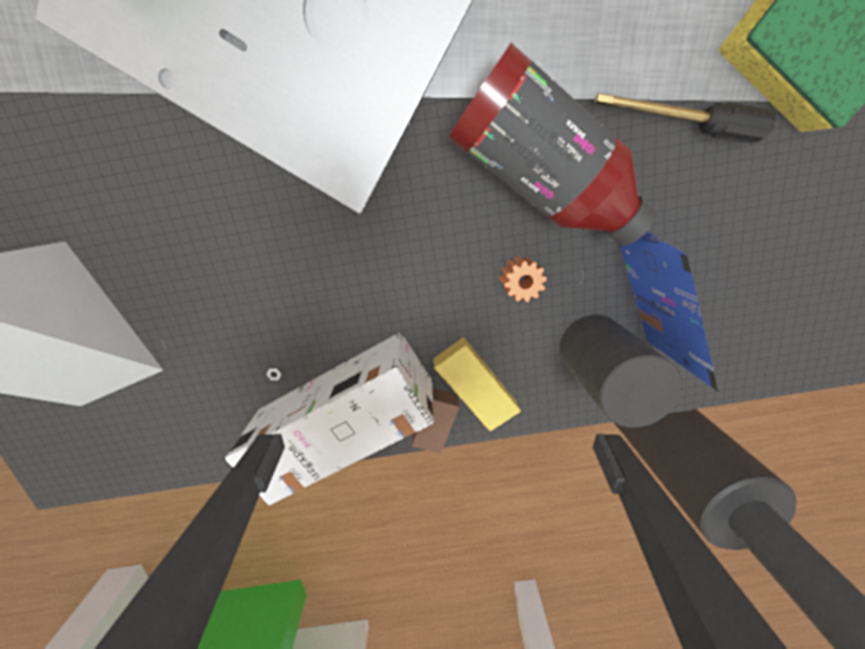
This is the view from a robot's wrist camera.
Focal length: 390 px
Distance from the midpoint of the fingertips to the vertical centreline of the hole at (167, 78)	8 inches
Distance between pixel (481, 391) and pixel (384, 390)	4 inches
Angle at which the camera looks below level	69°
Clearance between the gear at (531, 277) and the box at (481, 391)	2 inches
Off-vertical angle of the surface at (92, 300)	0°
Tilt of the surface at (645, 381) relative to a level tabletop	0°
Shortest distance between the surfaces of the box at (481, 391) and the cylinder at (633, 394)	2 inches
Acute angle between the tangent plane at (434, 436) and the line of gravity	90°
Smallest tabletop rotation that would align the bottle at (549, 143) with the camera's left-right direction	35°
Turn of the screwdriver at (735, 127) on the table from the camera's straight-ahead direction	77°
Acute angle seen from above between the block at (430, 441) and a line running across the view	72°
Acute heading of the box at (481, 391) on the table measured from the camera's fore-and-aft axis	33°
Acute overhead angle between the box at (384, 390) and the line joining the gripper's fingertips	29°
